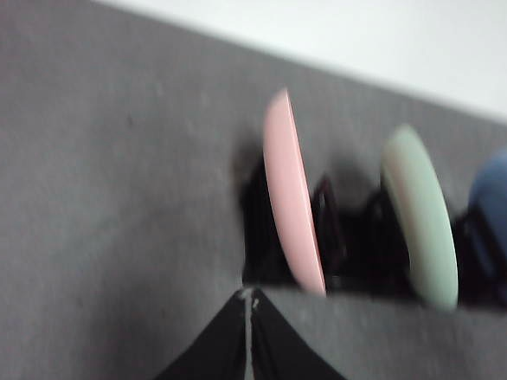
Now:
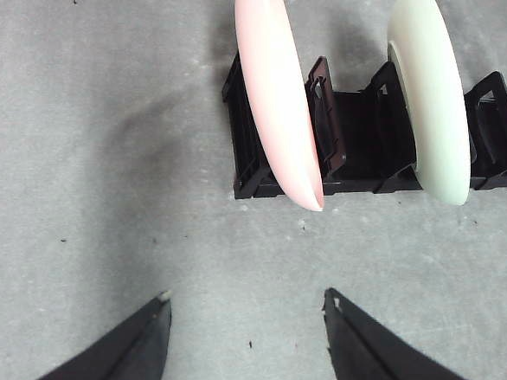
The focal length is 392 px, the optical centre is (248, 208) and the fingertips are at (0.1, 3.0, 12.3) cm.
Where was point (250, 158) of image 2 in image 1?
[260, 251]
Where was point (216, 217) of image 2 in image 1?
[224, 298]
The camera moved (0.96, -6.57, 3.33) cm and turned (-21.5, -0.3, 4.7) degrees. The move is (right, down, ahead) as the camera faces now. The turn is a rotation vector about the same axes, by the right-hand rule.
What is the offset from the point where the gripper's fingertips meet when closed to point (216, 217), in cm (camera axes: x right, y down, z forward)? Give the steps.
In image 1: (224, 298)
Lens distortion: small
Without the rotation = (224, 298) rotated by (21.5, 0.3, -4.7) degrees = (228, 151)
Shift in y = 151 - 217 = -66 px
Pixels from centre = 151 - 208 = -57 px
Depth = (focal length * move down - pixels from centre * move ahead) / shift = (392 * (-6.57) - (-57) * 3.33) / (-66) = (-2575.44 - (-189.81)) / (-66) = -2385.63 / (-66) = 36.1 cm
Right of the camera = (x - centre x) * depth / focal length = (216 - 248) * 36.1 / 392 = -2.9 cm
Down from the camera = (y - centre y) * depth / focal length = (217 - 208) * 36.1 / 392 = 0.8 cm
From the fingertips = (right, down, depth) - fingertips = (-2.9, 0.8, 36.1) - (0.1, 3.0, 12.3) = (-3.0, -2.2, 23.8) cm
Is that point where the fingertips would close? no
